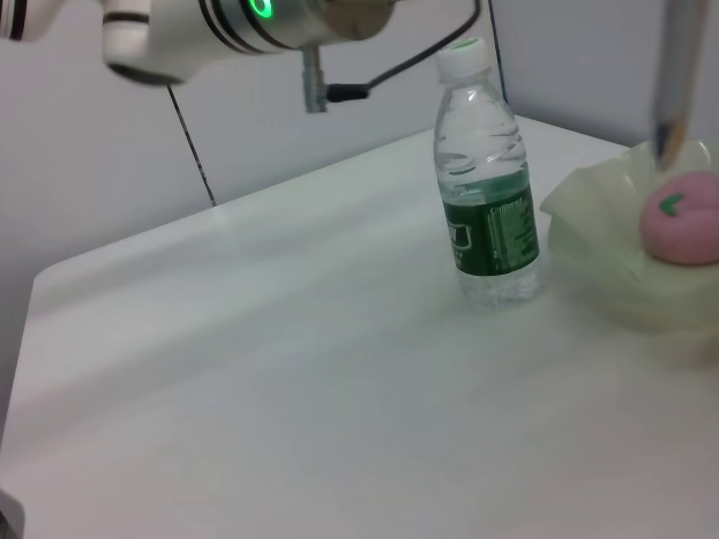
Query: In this picture, how far from the camera is the point at 668,290? [inches]
Result: 18.0 in
Query: Is it the point at 553,233 or the point at 446,501 that's closer to the camera?
Result: the point at 446,501
Query: How far is the point at 447,434 from where the picture was taken? [inches]
Result: 15.5 in
Query: Between the point at 122,341 and the point at 451,519, which is at greater depth?
Result: the point at 122,341
Query: Estimate the distance between the camera and the point at 471,394. [inches]
Result: 16.5 in
